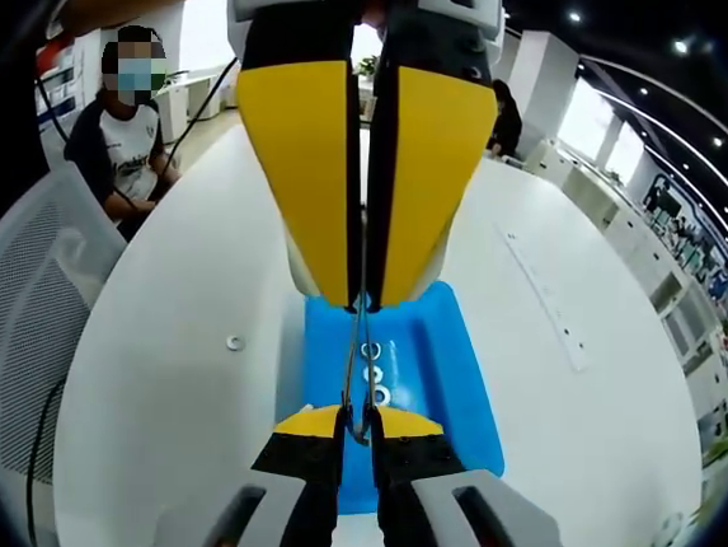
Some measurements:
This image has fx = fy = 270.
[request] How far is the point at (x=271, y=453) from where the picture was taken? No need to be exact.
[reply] 0.06 meters from the camera.
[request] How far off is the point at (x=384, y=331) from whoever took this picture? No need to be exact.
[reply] Its depth is about 0.24 meters.
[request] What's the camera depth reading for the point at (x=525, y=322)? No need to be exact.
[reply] Somewhere near 0.28 meters.
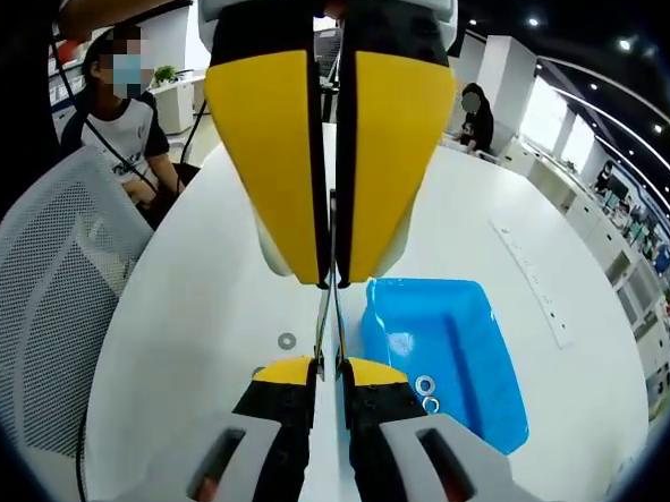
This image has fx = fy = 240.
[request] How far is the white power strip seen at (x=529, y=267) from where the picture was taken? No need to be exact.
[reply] 0.33 meters from the camera.
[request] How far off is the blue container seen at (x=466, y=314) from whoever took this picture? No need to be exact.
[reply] Its depth is about 0.21 meters.
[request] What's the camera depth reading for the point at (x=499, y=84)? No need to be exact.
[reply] Somewhere near 2.40 meters.
